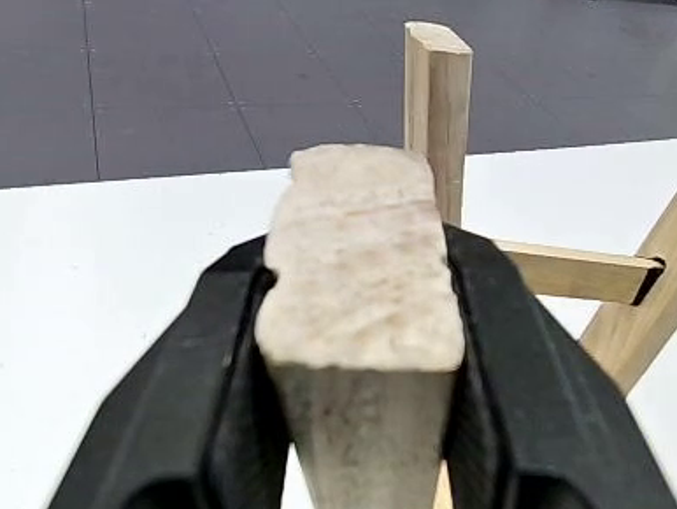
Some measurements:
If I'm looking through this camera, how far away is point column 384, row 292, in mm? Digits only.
66

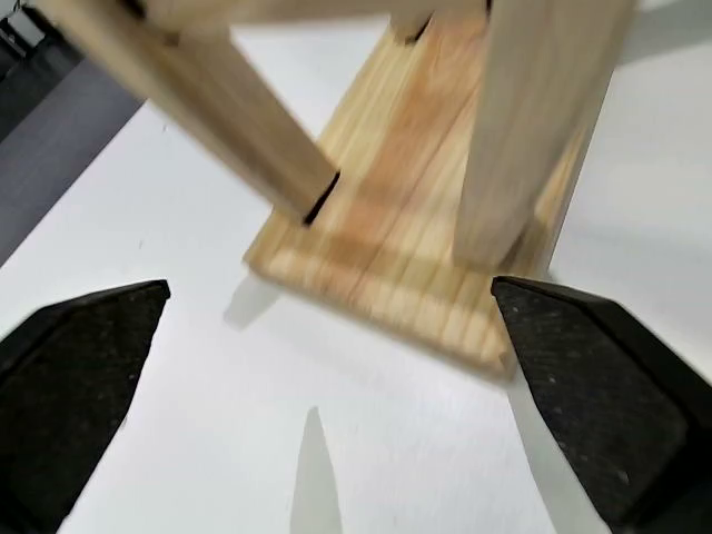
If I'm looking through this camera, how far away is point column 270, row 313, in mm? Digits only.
193

